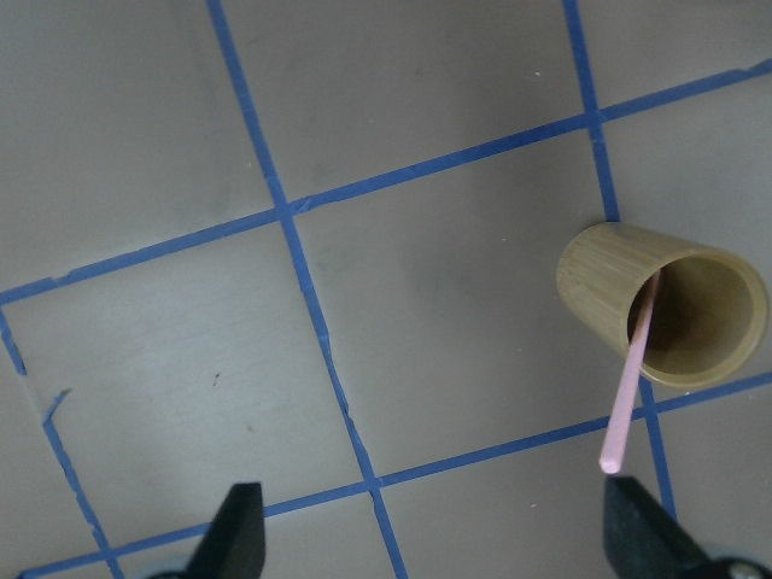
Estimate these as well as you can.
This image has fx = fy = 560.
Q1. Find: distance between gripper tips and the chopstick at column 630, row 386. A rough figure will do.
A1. 17 centimeters

